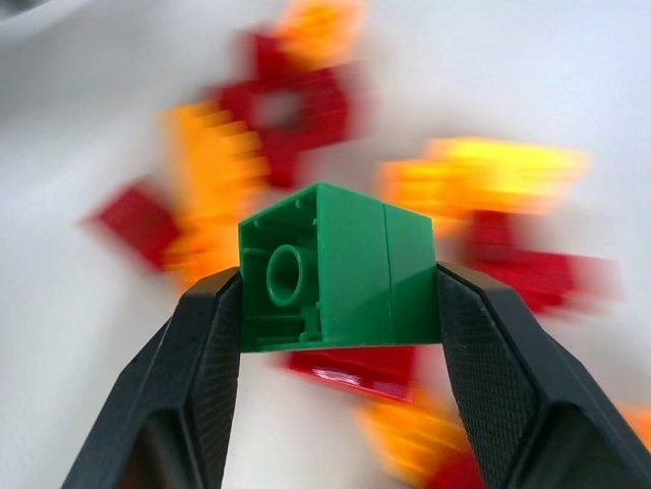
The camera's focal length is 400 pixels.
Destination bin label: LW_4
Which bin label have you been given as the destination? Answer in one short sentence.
The destination bin label is LW_4.
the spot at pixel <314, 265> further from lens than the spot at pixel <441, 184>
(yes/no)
no
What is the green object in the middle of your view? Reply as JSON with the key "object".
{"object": "toy building brick"}
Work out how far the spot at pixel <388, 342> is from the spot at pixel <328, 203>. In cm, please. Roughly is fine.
3 centimeters
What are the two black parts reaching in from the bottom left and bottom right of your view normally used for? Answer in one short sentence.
They are normally used to grip and hold objects.
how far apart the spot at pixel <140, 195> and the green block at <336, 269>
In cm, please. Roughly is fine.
14 centimeters
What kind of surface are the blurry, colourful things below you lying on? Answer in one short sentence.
They are lying on a plain, whitish surface.
